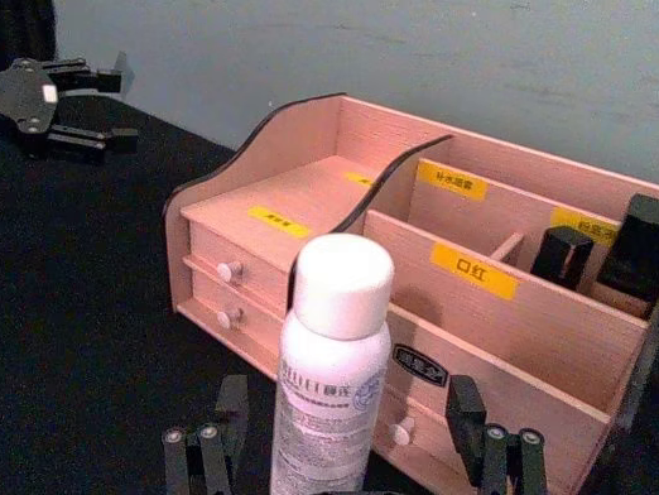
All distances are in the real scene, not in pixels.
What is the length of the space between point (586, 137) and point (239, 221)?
0.928ft

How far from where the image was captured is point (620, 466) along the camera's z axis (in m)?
0.296

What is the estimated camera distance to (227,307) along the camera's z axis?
34.9 centimetres

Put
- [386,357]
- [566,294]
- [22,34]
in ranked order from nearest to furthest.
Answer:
1. [386,357]
2. [566,294]
3. [22,34]

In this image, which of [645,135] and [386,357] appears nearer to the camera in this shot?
[386,357]

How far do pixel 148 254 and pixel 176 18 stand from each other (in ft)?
1.329

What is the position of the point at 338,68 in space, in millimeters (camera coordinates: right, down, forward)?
(10, -192, 528)

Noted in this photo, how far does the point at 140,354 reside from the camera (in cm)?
33.4

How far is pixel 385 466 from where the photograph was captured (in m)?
0.282

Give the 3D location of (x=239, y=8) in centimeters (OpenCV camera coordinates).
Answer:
(-10.9, -29.0, 59.0)

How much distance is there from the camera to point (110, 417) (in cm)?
28.9

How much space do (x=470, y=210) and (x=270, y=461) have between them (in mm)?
199

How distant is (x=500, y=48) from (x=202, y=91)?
1.406 ft

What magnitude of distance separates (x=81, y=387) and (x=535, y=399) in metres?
0.259

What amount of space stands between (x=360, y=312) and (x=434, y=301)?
138 millimetres

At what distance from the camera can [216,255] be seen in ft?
1.095

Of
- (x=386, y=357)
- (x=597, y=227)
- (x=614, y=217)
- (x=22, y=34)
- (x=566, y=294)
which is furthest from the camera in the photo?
(x=22, y=34)

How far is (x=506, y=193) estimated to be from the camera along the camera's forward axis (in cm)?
31.4

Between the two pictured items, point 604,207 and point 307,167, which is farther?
point 307,167

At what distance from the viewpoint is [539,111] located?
41.1cm

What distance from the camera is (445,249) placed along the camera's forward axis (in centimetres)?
28.5

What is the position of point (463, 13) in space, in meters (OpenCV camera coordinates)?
(0.116, -0.203, 0.422)

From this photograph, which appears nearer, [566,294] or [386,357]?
[386,357]
